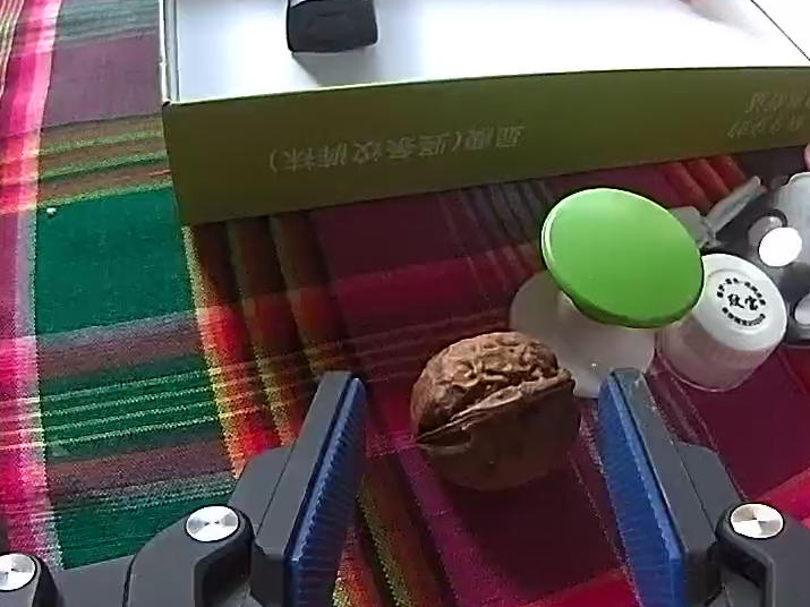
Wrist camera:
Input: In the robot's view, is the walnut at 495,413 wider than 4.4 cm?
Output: No
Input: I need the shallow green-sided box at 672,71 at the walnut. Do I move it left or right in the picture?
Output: Left
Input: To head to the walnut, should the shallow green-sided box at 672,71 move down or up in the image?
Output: Down
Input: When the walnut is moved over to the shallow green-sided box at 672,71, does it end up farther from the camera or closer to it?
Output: Farther
